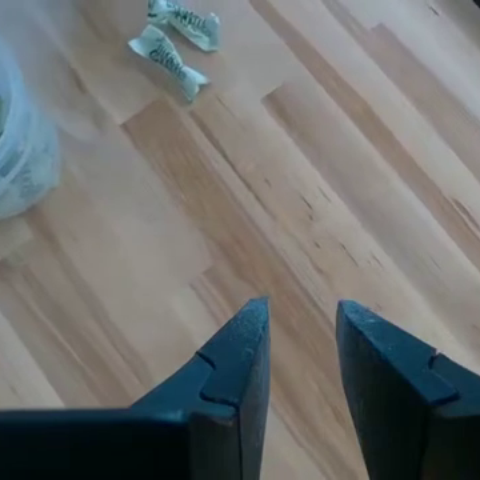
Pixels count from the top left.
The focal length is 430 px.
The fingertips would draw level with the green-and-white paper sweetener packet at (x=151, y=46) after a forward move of 24.0 centimetres.
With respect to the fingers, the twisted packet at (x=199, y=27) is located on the left.
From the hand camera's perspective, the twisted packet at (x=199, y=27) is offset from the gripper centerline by 9.2 centimetres up.
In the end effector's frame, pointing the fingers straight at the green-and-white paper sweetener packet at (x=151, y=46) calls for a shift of 9.5 centimetres to the left and 7.9 centimetres up.
